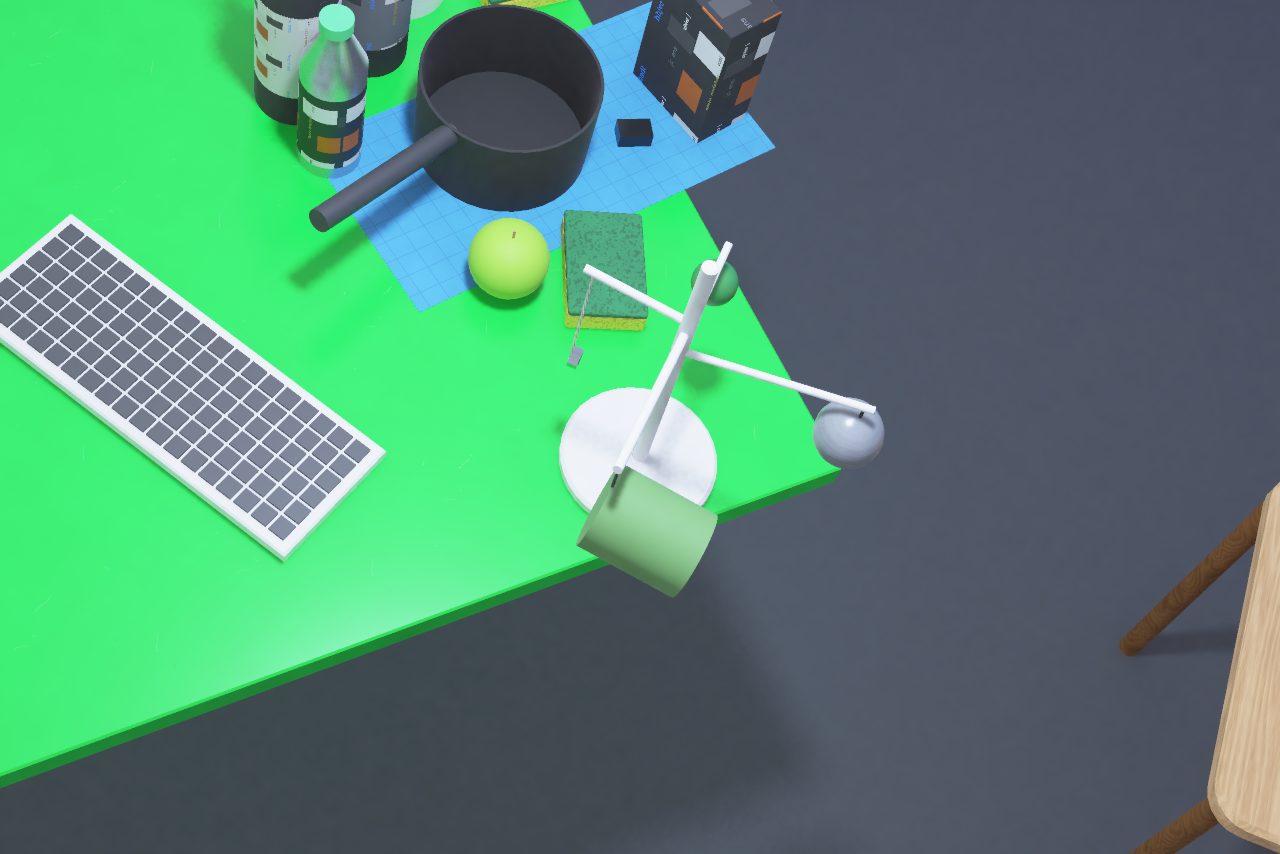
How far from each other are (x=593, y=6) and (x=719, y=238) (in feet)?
1.461

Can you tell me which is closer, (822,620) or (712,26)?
(712,26)

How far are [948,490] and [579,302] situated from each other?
3.372ft

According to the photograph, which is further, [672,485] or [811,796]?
[811,796]

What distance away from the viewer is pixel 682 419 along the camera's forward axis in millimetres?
1690

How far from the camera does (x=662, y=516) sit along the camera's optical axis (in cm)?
140.1

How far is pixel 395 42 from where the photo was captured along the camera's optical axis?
1797 millimetres

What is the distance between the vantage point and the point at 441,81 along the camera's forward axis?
1.823m

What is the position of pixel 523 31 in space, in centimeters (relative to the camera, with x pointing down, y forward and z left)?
(-37.3, 180.2, 11.0)

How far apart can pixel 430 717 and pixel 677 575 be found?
3.238 feet

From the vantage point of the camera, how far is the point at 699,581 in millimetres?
2471

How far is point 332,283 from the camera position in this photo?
5.609 ft

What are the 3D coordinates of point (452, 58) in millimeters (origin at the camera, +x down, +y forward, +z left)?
(-349, 1807, 177)

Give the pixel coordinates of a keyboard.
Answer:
[180, 387]

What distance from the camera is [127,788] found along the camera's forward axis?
221.3 cm

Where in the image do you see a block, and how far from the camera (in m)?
(633, 132), 1.830 m

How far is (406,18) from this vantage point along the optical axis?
178.4cm

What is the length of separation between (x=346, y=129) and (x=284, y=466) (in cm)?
32.0

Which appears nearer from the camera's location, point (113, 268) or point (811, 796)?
point (113, 268)
